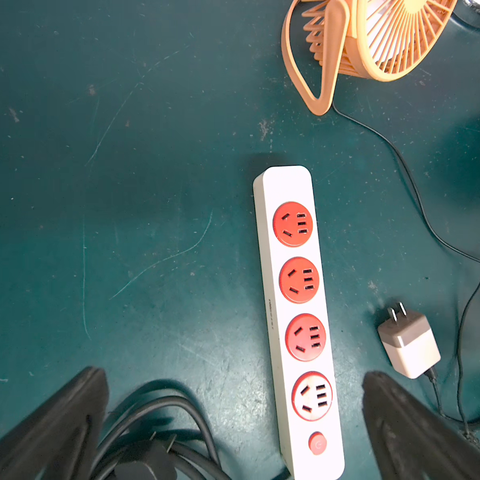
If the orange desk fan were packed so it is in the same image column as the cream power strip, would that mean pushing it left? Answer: yes
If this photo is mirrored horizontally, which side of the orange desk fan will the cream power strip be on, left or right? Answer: right
